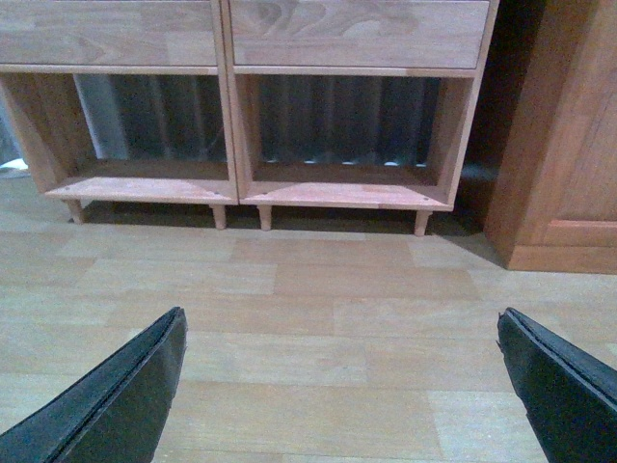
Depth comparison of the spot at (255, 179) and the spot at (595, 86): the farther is the spot at (255, 179).
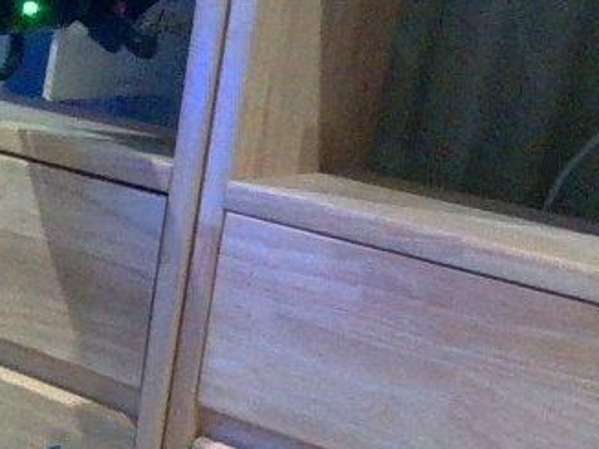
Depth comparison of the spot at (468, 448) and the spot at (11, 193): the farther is the spot at (11, 193).
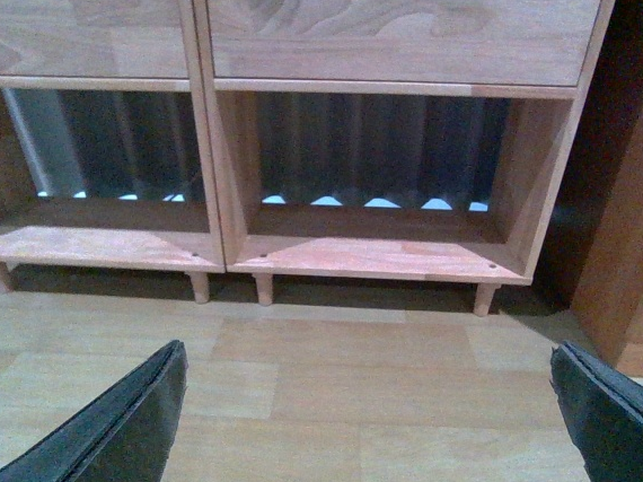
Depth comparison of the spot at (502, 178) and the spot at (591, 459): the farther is the spot at (502, 178).
